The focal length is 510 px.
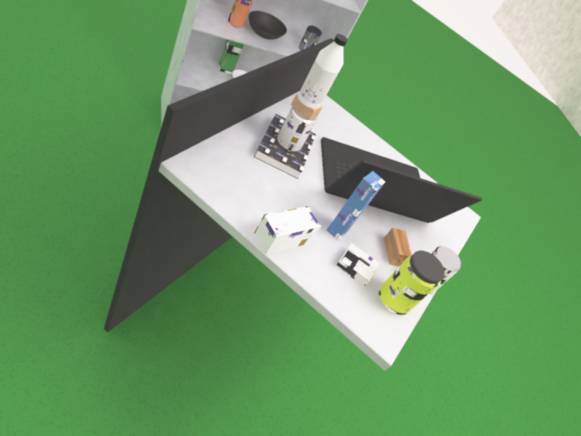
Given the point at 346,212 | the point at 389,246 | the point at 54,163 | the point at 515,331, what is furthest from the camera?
the point at 515,331

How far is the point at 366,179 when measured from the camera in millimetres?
1155

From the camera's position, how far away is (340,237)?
1.267 m

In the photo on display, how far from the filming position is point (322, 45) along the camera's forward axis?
5.115ft

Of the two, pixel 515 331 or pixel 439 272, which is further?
pixel 515 331

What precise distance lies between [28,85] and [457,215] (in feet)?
6.591

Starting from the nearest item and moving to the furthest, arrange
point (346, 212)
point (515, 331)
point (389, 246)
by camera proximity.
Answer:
1. point (346, 212)
2. point (389, 246)
3. point (515, 331)

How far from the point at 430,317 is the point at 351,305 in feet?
4.656

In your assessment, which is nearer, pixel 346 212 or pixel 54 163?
pixel 346 212

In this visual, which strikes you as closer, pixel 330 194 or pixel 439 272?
pixel 439 272

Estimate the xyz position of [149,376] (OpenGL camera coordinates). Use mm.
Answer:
(-479, -541, -1737)

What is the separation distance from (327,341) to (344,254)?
100.0 centimetres

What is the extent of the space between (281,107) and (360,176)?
16.87 inches

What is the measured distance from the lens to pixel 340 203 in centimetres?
137.3

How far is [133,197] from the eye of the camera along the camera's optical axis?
2202 mm

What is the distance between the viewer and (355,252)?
4.048ft

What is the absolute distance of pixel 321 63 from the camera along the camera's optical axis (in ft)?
3.982

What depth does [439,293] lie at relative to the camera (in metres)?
2.576

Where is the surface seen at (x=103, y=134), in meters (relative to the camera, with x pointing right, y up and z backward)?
(-0.868, 0.389, -2.367)

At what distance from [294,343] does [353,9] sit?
56.16 inches

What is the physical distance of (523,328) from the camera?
2665mm

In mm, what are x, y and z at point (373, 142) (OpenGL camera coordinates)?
(266, 241, -1633)

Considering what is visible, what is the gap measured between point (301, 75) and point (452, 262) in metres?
0.737
